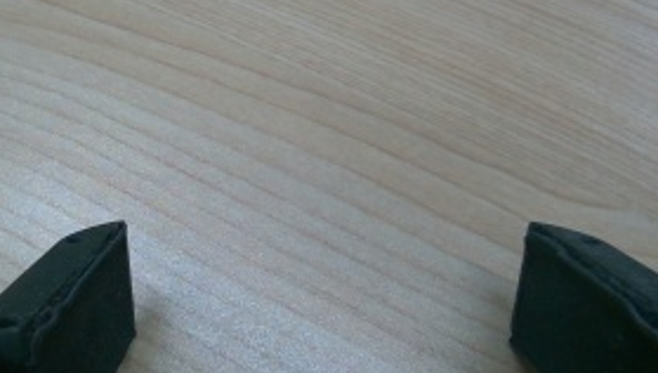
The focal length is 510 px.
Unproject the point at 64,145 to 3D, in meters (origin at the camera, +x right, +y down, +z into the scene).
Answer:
(-0.065, -0.010, 0.121)

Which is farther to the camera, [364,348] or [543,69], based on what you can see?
[543,69]

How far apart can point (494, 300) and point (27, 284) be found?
89mm

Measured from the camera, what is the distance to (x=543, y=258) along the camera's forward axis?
0.083 m

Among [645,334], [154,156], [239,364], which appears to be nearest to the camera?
[645,334]

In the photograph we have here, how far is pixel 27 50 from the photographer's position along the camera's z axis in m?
0.135

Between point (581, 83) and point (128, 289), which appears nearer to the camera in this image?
point (128, 289)

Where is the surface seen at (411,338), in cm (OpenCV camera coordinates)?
(1.7, 3.1, 10.5)

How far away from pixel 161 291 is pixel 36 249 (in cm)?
3.0

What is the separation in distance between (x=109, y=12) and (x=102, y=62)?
0.019m

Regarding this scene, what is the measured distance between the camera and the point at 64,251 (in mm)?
72

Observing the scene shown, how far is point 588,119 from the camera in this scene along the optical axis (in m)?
0.138

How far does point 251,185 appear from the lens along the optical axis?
0.120 m

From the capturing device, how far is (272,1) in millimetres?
153

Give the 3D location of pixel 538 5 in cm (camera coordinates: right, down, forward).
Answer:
(6.1, -5.3, 16.0)

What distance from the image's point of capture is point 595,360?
0.239 ft

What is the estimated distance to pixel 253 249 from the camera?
0.366 feet

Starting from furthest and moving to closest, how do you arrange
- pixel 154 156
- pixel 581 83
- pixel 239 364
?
1. pixel 581 83
2. pixel 154 156
3. pixel 239 364

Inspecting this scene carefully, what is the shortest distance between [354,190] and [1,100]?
0.093m

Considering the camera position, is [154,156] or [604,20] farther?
[604,20]

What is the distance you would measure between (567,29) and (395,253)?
0.294 feet

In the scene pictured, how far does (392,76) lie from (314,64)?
0.069 feet

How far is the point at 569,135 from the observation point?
0.135 m
